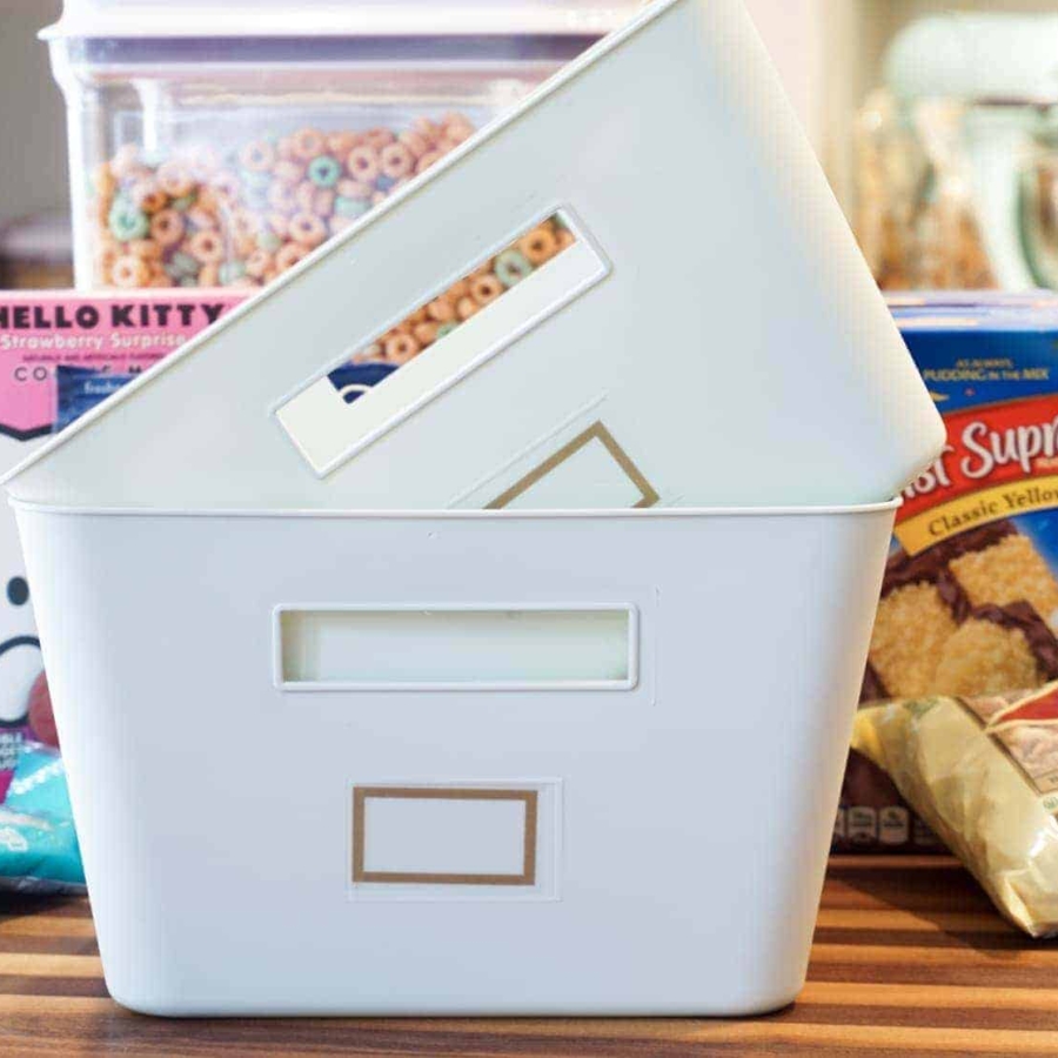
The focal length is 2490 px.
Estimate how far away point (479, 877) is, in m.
0.691
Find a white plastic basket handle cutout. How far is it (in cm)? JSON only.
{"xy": [449, 355], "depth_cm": 76.4}
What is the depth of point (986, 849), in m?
0.783
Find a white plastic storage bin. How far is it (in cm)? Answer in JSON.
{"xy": [459, 751], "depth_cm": 68.5}
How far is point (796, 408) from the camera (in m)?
0.678
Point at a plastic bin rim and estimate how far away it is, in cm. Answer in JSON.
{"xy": [460, 517], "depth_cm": 66.9}
